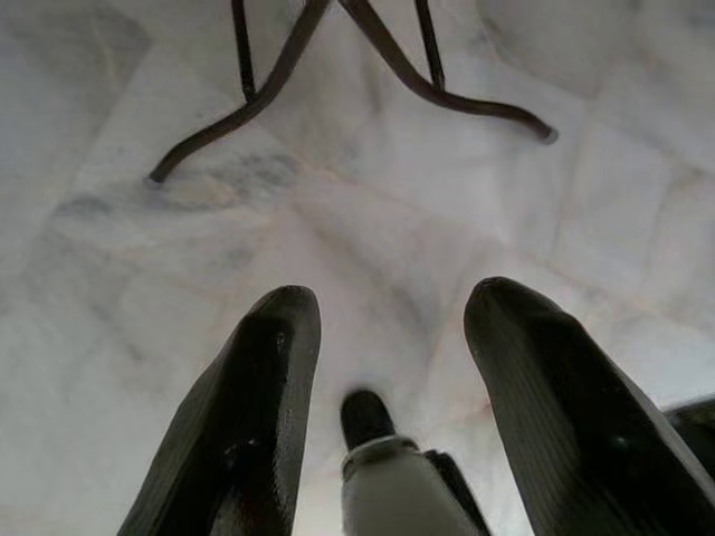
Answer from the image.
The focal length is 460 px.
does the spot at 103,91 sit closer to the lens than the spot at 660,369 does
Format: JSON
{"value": false}
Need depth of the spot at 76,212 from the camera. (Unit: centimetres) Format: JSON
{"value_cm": 75.3}
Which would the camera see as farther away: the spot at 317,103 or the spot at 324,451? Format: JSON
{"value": "spot at 317,103"}
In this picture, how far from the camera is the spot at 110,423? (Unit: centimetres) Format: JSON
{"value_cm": 67.4}
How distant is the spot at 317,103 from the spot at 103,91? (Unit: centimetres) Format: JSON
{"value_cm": 41.1}
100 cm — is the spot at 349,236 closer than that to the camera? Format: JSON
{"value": true}
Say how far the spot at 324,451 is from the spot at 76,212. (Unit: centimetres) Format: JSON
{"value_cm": 56.1}
